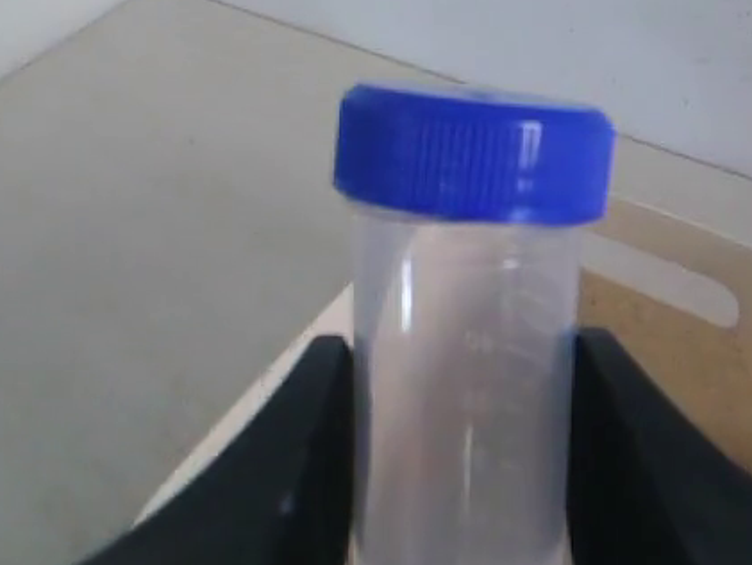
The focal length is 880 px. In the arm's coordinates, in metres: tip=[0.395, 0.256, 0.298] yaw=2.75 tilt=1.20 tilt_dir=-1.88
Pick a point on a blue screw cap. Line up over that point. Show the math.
Blue screw cap: at (472, 156)
Spot straight below the gripper: (454, 396)
Error right in the picture ~ 0.011 m
Error up in the picture ~ 0.003 m
Picture right, in the arm's axes = (cos(yaw), sin(yaw)) = (cos(2.75), sin(2.75)) = (-0.924, 0.382)
Picture up, in the arm's axes = (-sin(yaw), cos(yaw)) = (-0.382, -0.924)
Move = error right * picture right + error up * picture up = 0.011 * (-0.924, 0.382) + 0.003 * (-0.382, -0.924) = (-0.011, 0.001) m
Target = tip + move = (0.395, 0.256) + (-0.011, 0.001) = (0.384, 0.257) m
Distance to move = sqrt((-0.011)**2 + 0.001**2) = 0.011 m
Lined up to begin with (within 0.02 m)? 0.011 < 0.02, so yes
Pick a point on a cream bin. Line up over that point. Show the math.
Cream bin: at (731, 378)
Spot straight below the gripper: (454, 396)
Error right in the picture ~ 0.076 m
Error up in the picture ~ 0.158 m
Picture right, in the arm's axes = (cos(yaw), sin(yaw)) = (cos(2.75), sin(2.75)) = (-0.924, 0.382)
Picture up, in the arm's axes = (-sin(yaw), cos(yaw)) = (-0.382, -0.924)
Move = error right * picture right + error up * picture up = 0.076 * (-0.924, 0.382) + 0.158 * (-0.382, -0.924) = (-0.131, -0.117) m
Target = tip + move = (0.395, 0.256) + (-0.131, -0.117) = (0.264, 0.139) m
Distance to move = sqrt((-0.131)**2 + (-0.117)**2) = 0.176 m
Lined up to begin with (within 0.02 m)? 0.176 >= 0.02, so no
